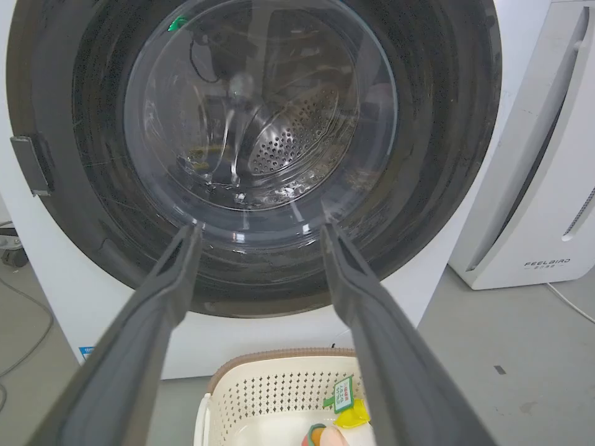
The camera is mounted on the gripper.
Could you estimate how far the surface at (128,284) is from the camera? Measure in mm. Looks like 364 mm.
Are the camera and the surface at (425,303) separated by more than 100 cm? no
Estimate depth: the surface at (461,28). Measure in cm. Approximately 28 cm.
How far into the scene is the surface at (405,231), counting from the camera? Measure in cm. It's 41 cm away.
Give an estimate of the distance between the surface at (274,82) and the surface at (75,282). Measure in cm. About 38 cm, straight-line.
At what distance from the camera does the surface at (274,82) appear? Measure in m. The depth is 0.34 m.
